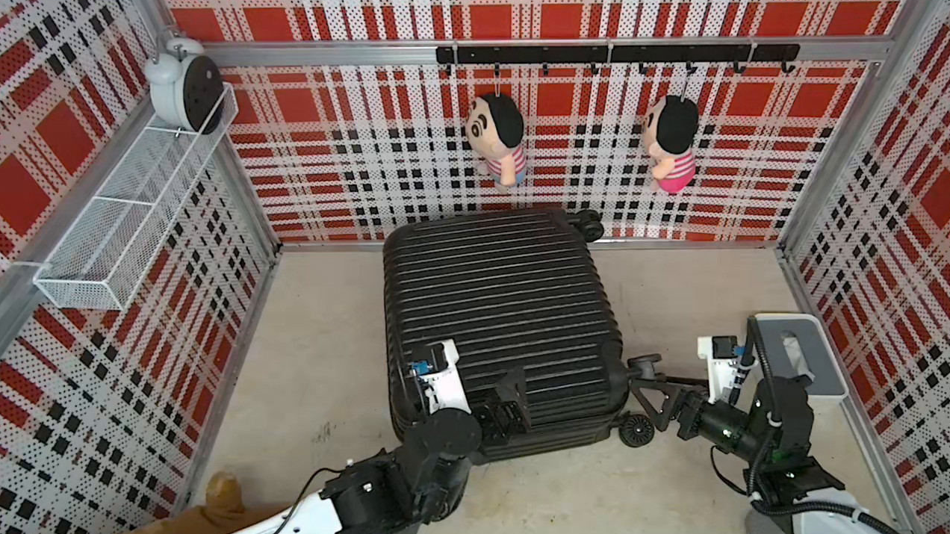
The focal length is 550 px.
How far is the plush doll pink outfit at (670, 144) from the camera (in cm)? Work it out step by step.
Edges: (665, 193), (675, 94)
True size ~ 17.5 cm
Size in pixels = sqrt((675 - 665)**2 + (193 - 94)**2) = 100 px
Depth = focal length * true size / size in pixels = 550 * 17.5 / 100 = 96.2 cm
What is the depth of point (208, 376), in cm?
103.5
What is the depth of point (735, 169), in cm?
114.3
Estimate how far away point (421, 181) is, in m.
1.17
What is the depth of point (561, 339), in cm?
81.1
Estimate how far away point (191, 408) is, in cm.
98.0
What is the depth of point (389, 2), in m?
0.87
